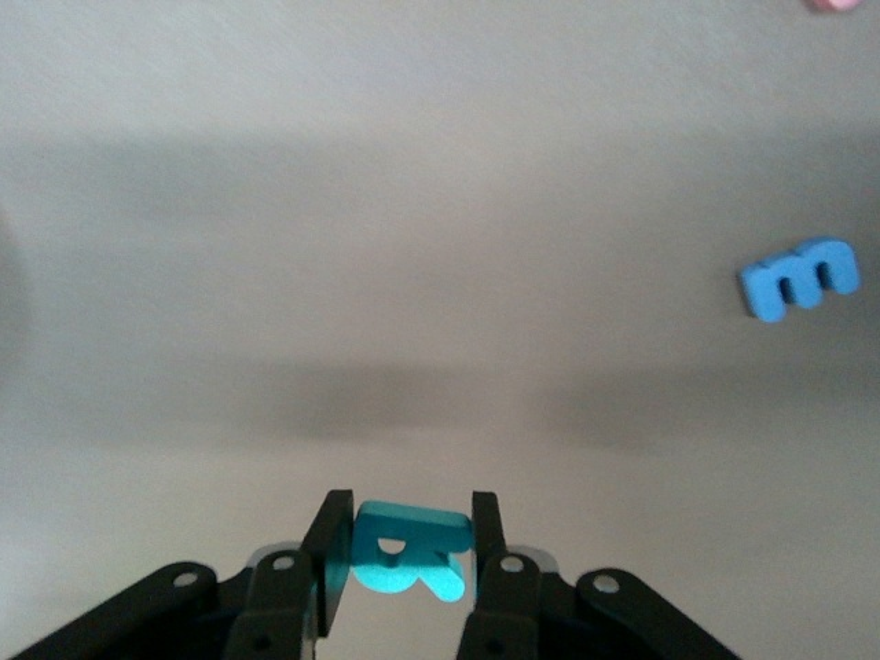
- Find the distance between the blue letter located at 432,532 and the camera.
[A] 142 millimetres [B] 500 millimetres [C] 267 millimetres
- A
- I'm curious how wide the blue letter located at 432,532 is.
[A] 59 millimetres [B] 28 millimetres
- B
